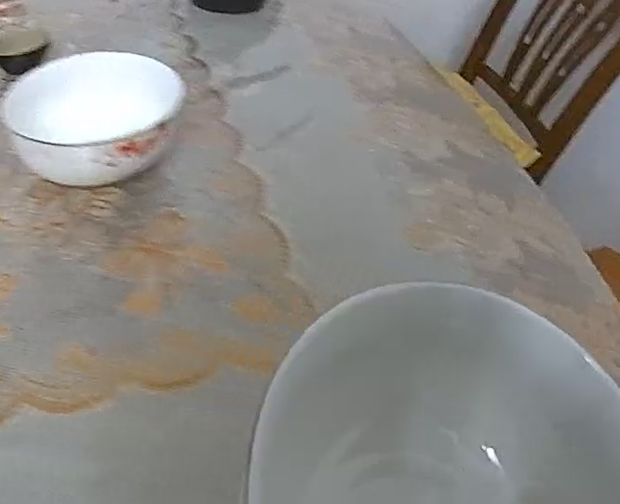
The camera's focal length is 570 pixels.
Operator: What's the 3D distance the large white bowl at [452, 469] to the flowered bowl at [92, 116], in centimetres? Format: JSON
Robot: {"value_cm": 37.8}
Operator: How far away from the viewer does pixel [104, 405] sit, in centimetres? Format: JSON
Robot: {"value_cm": 28.4}
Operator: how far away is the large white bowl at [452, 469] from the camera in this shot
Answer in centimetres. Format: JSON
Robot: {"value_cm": 15.3}
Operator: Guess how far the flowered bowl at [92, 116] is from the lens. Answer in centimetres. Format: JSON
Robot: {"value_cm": 41.7}
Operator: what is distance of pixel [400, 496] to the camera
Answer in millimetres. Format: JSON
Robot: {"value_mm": 145}
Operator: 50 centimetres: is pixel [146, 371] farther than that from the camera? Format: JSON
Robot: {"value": false}
